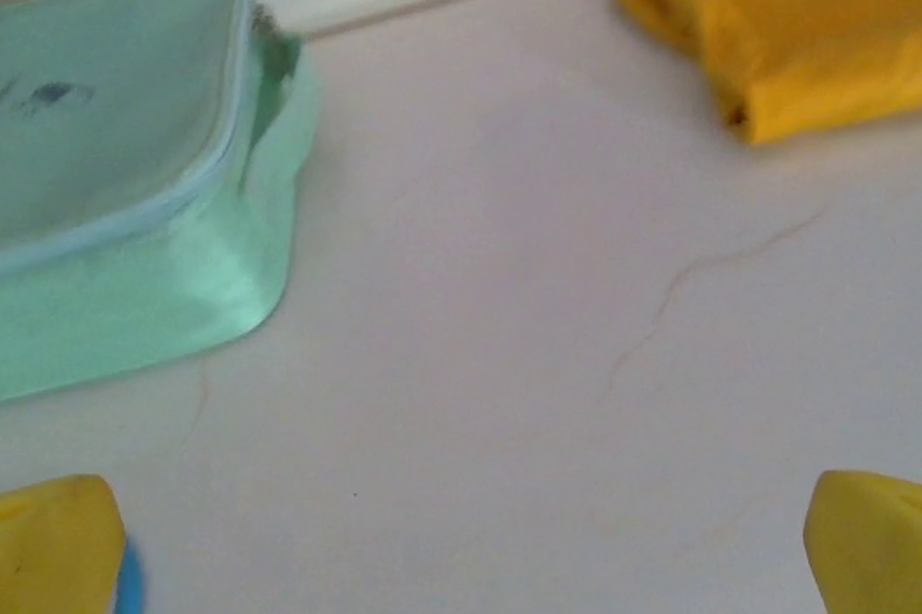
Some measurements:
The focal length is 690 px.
Let me know if the mint-green case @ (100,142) or the yellow cloth @ (838,2) is nearer to the fingertips. The mint-green case.
